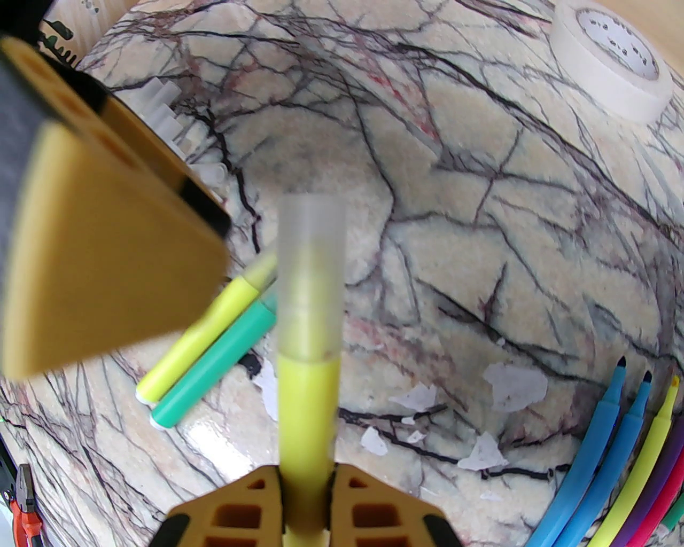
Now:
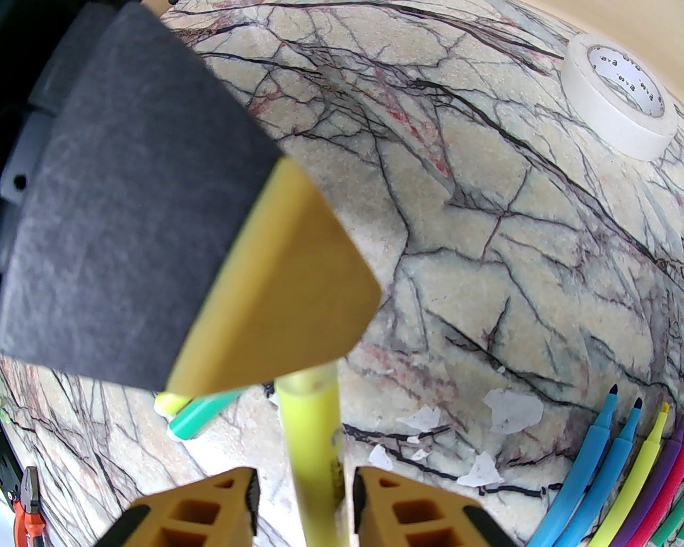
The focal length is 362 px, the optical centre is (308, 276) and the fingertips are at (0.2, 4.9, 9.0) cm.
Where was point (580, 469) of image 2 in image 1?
[588, 449]
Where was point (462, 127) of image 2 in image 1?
[447, 89]
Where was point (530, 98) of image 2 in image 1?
[519, 60]
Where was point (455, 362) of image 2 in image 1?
[450, 335]
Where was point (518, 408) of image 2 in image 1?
[520, 383]
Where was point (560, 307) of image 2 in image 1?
[561, 274]
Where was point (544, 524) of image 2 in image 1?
[551, 509]
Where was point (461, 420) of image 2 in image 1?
[460, 397]
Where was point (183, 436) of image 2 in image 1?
[165, 424]
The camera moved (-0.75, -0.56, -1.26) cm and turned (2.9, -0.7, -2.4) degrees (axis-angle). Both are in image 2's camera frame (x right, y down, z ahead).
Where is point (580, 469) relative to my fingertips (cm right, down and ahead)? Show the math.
Same point in image 1: (588, 449)
Lens distortion: too large to triangulate
Depth ≈ 12.2 cm
Right of the camera ≈ 14.4 cm
Down from the camera ≈ 10.2 cm
From the fingertips = (right, down, depth) - fingertips = (14.4, 10.2, 12.2) - (0.2, 4.9, 9.0) = (14.2, 5.3, 3.2) cm
Would closing now pinch that exact spot? no
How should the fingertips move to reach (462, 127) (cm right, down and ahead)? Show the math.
Same point in image 1: (447, 89)
Lens distortion: too large to triangulate
Depth ≈ 20.7 cm
Right of the camera ≈ 10.3 cm
Down from the camera ≈ -9.9 cm
From the fingertips = (right, down, depth) - fingertips = (10.3, -9.9, 20.7) - (0.2, 4.9, 9.0) = (10.1, -14.8, 11.7) cm
Would closing now pinch that exact spot? no
